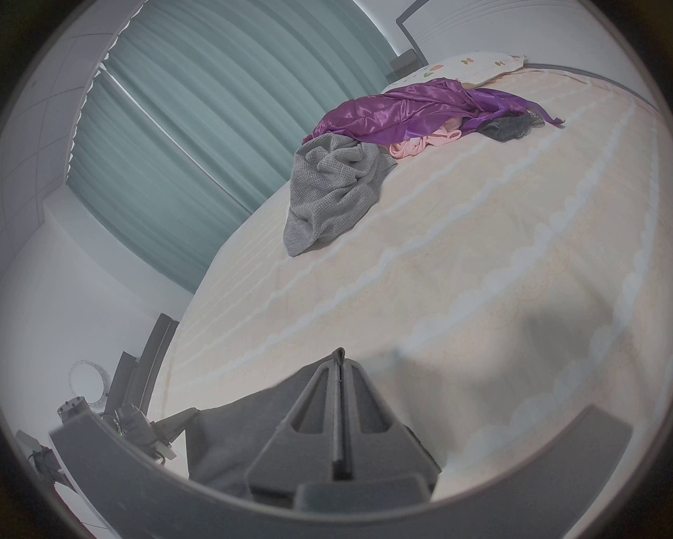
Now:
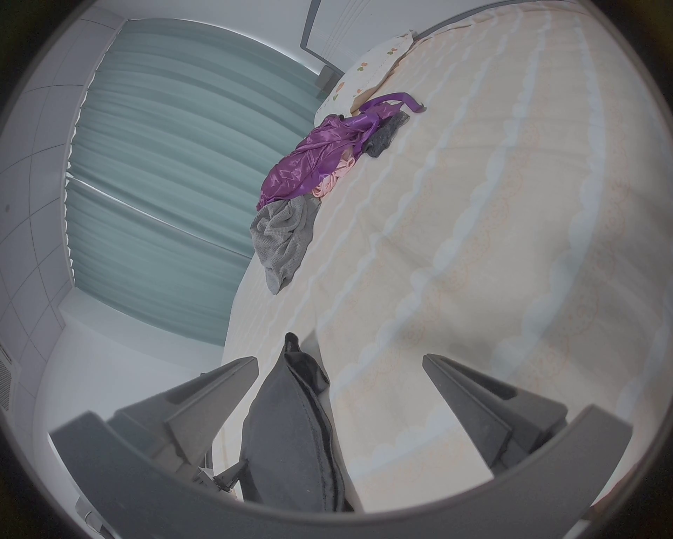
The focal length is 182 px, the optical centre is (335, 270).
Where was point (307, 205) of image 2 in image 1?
[380, 158]
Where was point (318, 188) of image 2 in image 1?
[397, 147]
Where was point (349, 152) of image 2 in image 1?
[457, 124]
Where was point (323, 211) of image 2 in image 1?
[402, 173]
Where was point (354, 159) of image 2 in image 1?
[461, 133]
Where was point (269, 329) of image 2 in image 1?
[270, 301]
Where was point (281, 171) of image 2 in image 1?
[361, 108]
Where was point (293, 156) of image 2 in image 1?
[381, 99]
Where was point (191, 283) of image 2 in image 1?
[182, 216]
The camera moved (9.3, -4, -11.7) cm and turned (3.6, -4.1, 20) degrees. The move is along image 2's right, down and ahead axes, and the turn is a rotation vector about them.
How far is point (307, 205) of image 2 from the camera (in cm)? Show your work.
In image 1: (380, 158)
Lens distortion: too large to triangulate
Depth by eye ≈ 40.3 cm
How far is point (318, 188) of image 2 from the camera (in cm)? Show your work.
In image 1: (397, 147)
Lens distortion: too large to triangulate
Depth by eye ≈ 40.5 cm
